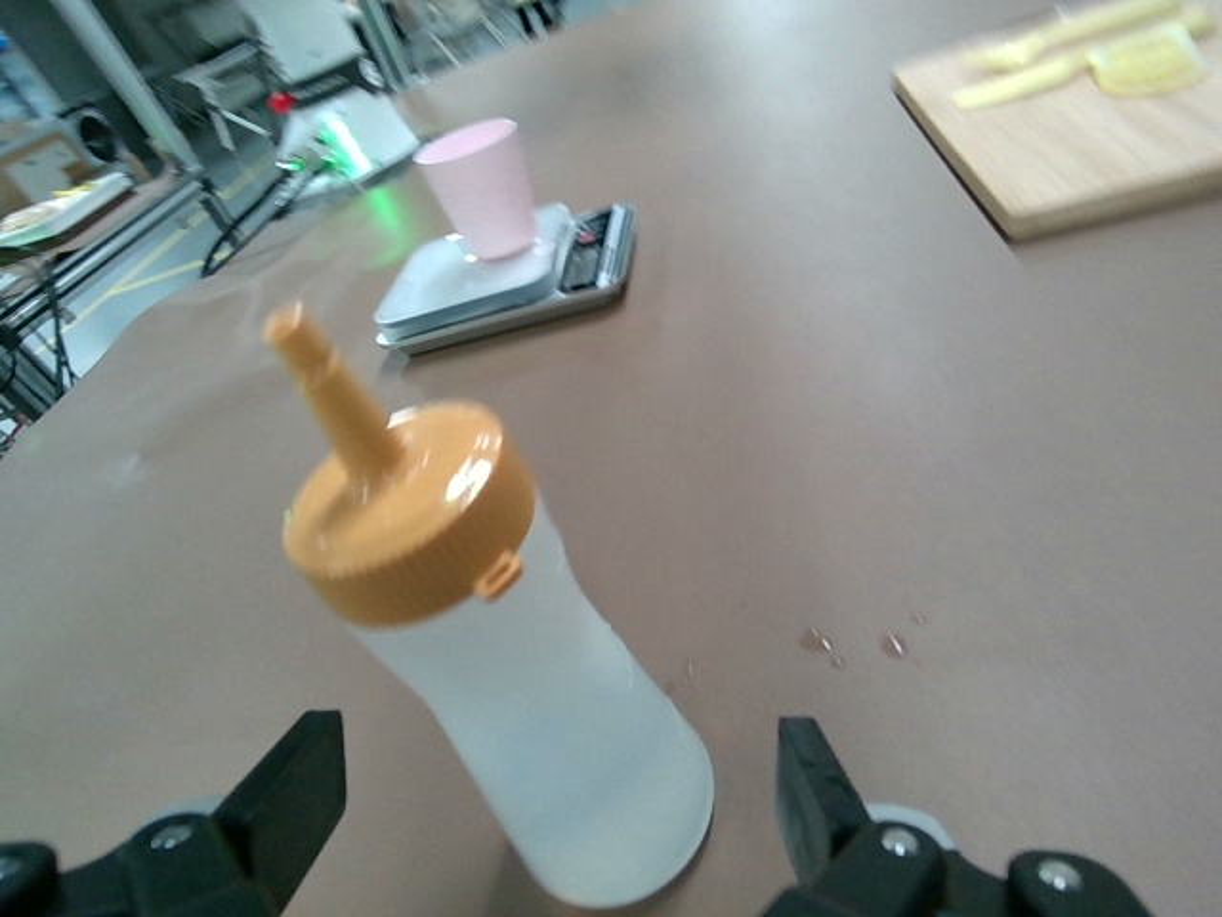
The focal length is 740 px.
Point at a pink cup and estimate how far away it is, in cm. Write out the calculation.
Pixel: (472, 167)
Edges: (458, 128), (519, 251)
Span in pixels = √((519 - 458)² + (251 - 128)²) = 137 px
Physical span ≈ 10.0 cm
Distance = focal length · physical span / span in pixels = 740 · 10.0 / 137 = 54.0 cm
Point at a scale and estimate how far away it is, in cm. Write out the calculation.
Pixel: (451, 297)
Edges: (381, 304), (633, 240)
Span in pixels = √((633 - 381)² + (304 - 240)²) = 260 px
Physical span ≈ 20.3 cm
Distance = focal length · physical span / span in pixels = 740 · 20.3 / 260 = 57.8 cm
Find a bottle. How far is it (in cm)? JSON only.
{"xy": [422, 533], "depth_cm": 13.9}
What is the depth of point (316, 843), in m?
0.136
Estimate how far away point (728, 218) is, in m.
0.582
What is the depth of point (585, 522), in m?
0.369
